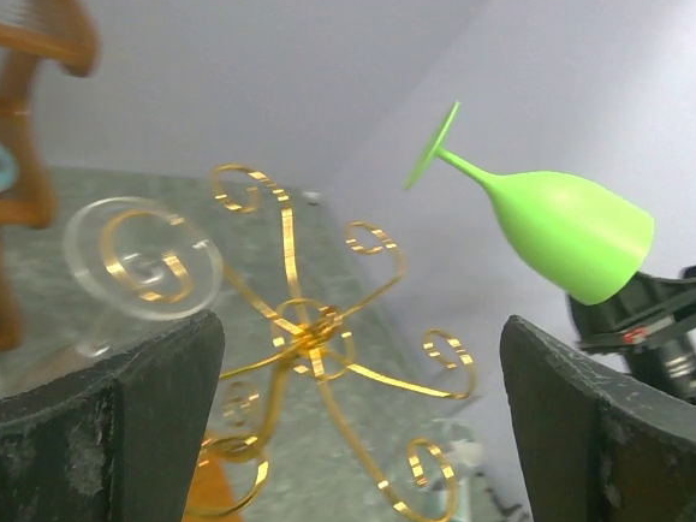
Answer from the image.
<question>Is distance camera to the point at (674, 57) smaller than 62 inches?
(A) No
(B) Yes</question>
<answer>B</answer>
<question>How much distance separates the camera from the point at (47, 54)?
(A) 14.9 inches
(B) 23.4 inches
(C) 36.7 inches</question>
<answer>A</answer>
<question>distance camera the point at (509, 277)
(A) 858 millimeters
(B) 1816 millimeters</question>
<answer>A</answer>
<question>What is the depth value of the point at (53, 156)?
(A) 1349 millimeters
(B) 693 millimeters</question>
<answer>B</answer>
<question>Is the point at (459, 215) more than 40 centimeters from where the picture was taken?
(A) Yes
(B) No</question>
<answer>A</answer>
